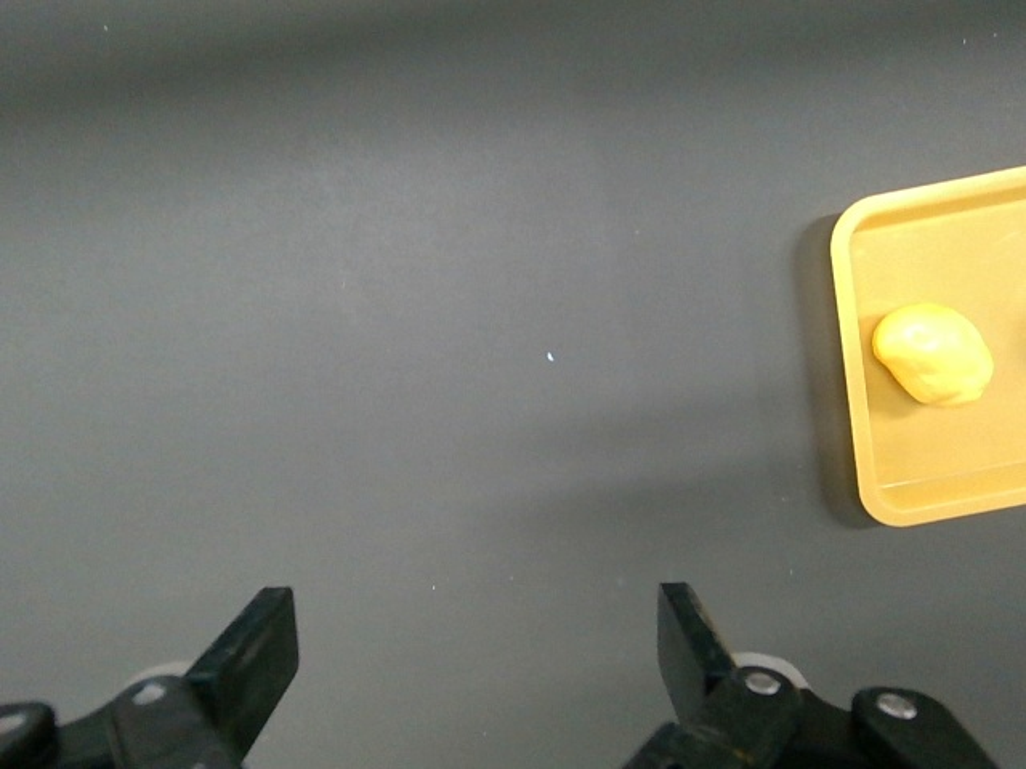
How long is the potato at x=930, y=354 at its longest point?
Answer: 9.3 centimeters
